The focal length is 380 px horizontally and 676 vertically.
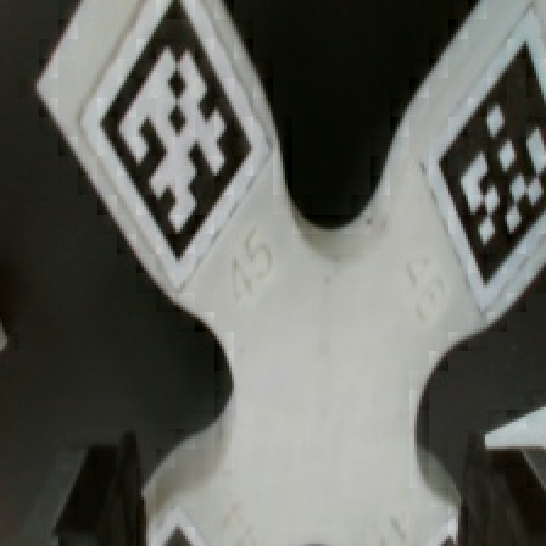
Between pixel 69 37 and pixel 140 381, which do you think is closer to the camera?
pixel 69 37

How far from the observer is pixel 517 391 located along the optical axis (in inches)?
5.27

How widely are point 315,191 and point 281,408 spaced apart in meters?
0.046

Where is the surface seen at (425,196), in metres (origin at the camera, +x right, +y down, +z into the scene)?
(0.029, -0.008, 0.076)

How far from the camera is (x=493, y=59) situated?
72mm

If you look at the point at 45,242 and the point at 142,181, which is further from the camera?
the point at 45,242

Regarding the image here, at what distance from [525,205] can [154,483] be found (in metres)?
0.087

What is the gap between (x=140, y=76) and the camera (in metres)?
0.069

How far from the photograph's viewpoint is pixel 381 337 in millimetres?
81

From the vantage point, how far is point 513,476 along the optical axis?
0.233 feet

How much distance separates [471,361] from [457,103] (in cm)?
7.5

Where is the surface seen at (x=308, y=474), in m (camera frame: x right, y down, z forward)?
(0.007, 0.026, 0.086)

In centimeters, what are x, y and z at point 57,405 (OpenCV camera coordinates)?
(-7.1, 2.5, 12.5)

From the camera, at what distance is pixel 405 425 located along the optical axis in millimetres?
85

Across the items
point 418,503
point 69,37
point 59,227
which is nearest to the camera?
point 69,37

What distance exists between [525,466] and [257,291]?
0.177 feet

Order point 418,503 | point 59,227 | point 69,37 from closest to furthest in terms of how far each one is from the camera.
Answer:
point 69,37
point 418,503
point 59,227

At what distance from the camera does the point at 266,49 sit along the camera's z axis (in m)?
0.107

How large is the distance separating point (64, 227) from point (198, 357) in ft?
0.147

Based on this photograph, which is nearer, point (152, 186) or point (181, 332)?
point (152, 186)

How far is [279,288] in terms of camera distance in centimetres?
7.8

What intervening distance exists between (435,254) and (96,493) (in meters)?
0.070

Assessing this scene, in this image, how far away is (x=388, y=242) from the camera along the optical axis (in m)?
0.077
